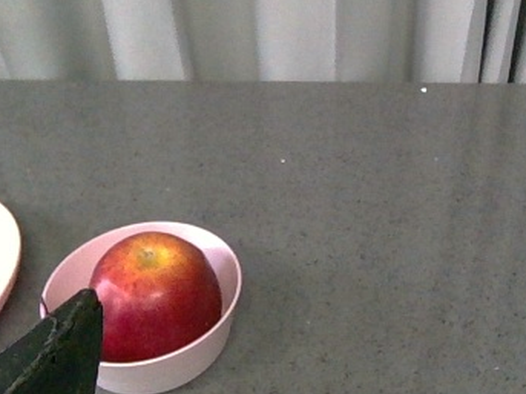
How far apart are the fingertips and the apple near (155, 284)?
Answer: 25.4 cm
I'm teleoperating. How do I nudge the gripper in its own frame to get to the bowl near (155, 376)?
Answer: Left: 9.3 cm; down: 20.6 cm; forward: 16.5 cm
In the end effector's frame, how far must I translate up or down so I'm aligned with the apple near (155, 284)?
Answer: Down: 15.2 cm
